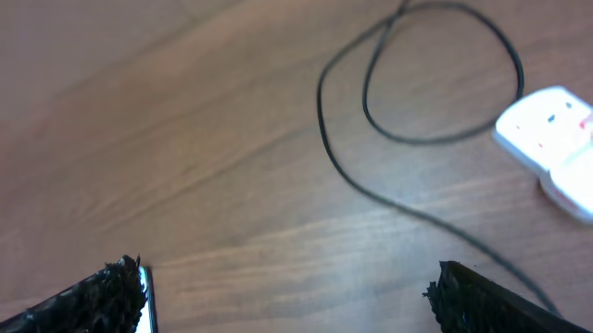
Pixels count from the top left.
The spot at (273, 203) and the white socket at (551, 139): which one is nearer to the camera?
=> That's the white socket at (551, 139).
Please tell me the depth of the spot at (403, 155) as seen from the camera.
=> It's roughly 32.0 cm from the lens.
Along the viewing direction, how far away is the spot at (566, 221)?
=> The camera is 25.4 cm from the spot at (566, 221).
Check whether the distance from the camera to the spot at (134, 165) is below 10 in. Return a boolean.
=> false
